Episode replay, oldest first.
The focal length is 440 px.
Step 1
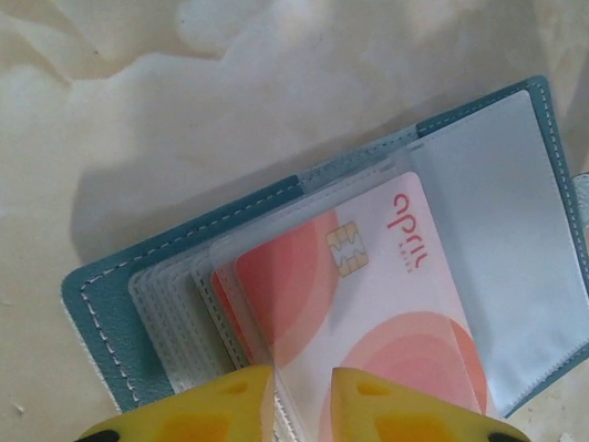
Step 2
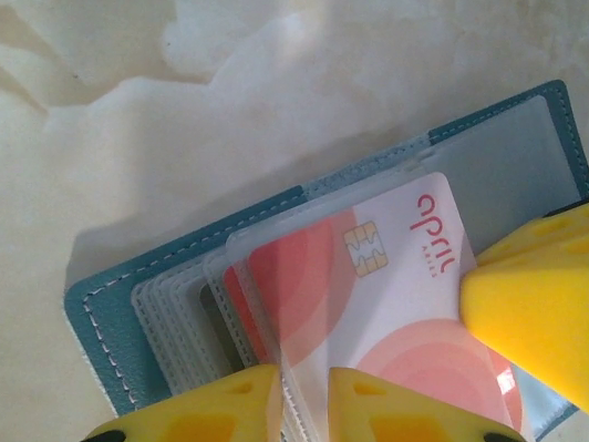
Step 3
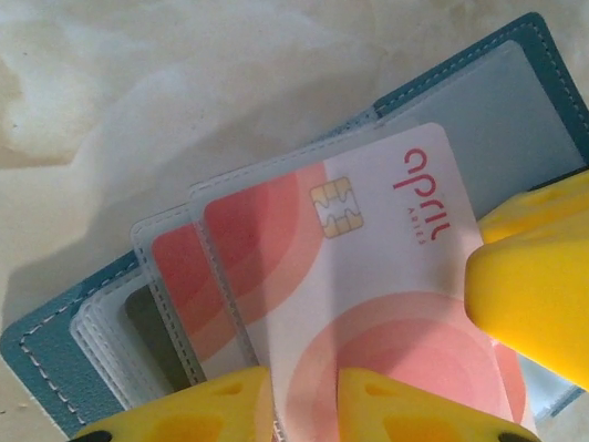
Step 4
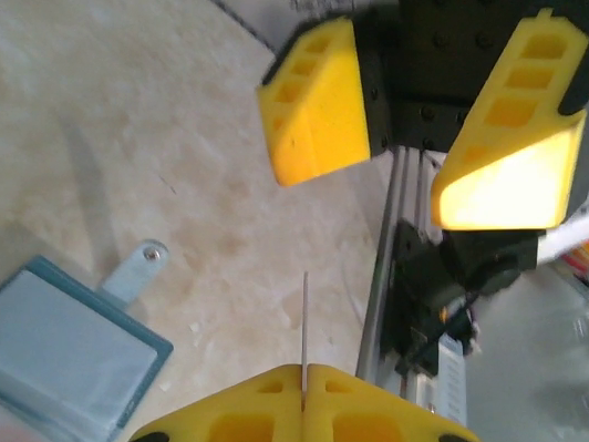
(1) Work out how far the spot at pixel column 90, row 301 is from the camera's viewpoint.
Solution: 27.0cm
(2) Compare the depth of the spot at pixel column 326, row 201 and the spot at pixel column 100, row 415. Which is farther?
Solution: the spot at pixel column 326, row 201
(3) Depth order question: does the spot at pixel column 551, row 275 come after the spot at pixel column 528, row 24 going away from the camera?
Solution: yes
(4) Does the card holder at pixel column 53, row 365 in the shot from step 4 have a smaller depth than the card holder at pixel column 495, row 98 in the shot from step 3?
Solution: no
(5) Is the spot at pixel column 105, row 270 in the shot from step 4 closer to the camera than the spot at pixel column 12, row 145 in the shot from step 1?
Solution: no
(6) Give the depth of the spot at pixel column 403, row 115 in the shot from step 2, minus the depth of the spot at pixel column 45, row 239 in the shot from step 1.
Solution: 4.3cm
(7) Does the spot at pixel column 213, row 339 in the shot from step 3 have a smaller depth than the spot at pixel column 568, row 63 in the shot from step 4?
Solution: yes
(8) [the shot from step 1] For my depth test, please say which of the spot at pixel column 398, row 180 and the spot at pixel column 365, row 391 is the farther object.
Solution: the spot at pixel column 398, row 180
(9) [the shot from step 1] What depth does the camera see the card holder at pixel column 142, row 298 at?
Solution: 8.9cm
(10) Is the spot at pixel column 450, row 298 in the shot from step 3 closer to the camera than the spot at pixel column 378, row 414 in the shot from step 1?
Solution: no
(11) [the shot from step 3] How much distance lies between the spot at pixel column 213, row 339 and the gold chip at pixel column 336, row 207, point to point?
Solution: 3.7cm
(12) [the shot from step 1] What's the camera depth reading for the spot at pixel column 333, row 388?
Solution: 8.6cm
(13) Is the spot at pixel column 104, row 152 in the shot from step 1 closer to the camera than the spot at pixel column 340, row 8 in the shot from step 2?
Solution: yes
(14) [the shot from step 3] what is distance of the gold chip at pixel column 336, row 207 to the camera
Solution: 9.1cm
